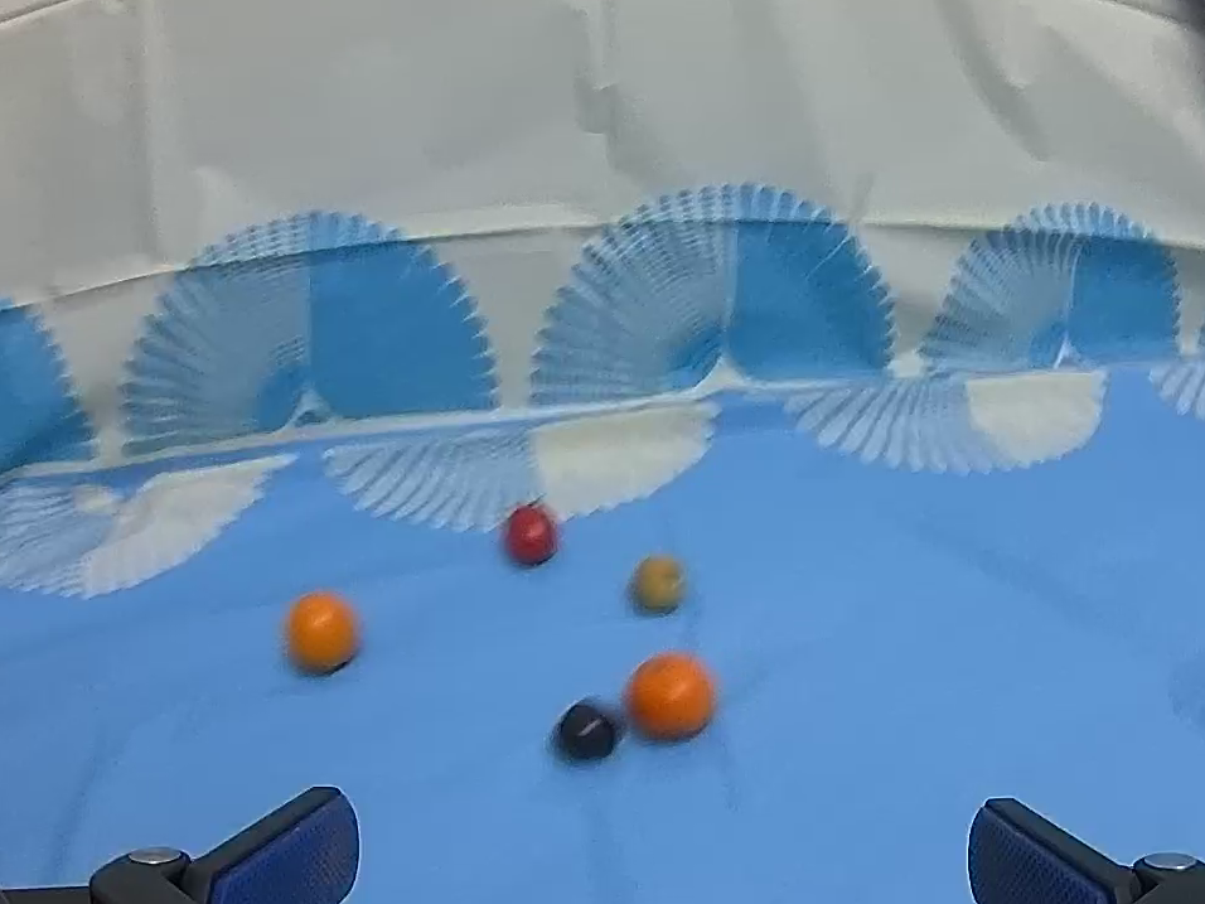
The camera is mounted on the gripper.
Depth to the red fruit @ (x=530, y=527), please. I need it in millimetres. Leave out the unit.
504
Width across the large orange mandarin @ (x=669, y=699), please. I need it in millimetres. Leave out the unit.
37
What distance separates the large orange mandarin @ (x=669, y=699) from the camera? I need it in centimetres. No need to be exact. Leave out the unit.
39
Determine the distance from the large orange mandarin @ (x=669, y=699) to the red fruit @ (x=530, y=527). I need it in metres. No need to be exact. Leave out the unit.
0.15
